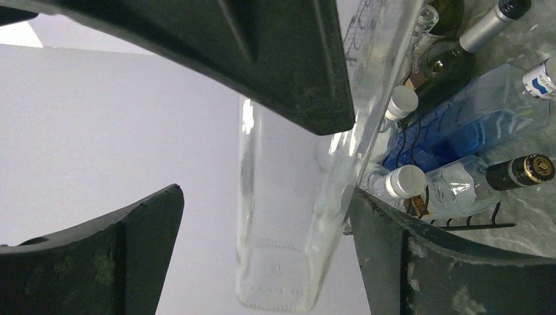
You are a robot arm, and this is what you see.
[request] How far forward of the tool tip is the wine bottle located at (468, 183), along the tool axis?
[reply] 114mm
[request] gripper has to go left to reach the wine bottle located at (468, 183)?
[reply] no
